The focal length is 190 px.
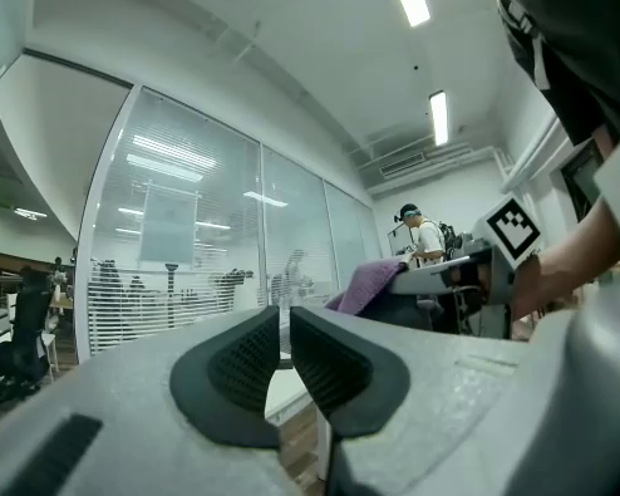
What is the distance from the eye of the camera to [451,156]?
293.4 centimetres

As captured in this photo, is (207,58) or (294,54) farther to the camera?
(294,54)

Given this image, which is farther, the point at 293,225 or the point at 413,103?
the point at 413,103

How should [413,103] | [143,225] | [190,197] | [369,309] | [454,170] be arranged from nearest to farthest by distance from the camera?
[369,309], [143,225], [190,197], [413,103], [454,170]

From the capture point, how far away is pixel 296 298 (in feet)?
5.292

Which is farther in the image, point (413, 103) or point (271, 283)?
point (413, 103)

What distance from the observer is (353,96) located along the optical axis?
207.3 cm

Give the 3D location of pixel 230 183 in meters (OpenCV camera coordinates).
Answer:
(-0.560, -0.446, 1.201)

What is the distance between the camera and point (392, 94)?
206.8cm

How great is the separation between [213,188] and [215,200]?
3.11 inches

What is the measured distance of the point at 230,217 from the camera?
1.182 metres

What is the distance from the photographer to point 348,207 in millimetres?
2881

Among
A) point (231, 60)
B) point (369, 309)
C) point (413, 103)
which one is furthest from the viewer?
point (413, 103)

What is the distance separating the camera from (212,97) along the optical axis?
1.073 metres

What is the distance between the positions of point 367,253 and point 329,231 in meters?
1.261

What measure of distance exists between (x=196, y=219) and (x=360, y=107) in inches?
106.38

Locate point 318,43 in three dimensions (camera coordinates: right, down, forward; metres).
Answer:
(0.172, -2.103, 1.299)

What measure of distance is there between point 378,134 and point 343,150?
692 millimetres

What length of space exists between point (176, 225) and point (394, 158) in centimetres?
395.2

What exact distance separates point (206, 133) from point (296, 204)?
1029mm

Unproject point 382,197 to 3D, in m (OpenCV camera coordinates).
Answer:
(1.630, -1.078, 4.050)

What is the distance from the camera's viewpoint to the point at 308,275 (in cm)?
178.5

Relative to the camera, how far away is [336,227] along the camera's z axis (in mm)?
2438
